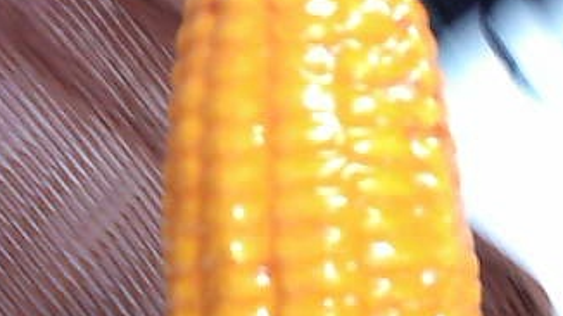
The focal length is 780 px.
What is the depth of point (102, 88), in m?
0.370
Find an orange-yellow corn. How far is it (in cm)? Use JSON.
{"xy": [322, 273], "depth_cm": 11.3}
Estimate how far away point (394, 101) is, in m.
0.119
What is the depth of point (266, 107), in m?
0.116
